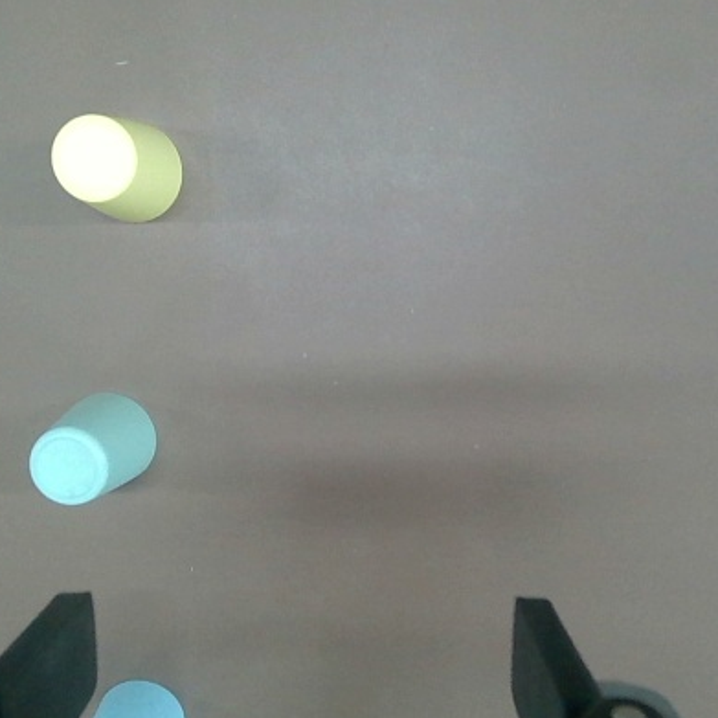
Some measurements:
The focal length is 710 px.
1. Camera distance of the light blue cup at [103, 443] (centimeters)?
49.6 cm
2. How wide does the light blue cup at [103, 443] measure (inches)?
2.5 in
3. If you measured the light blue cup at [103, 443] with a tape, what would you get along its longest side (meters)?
0.096 m
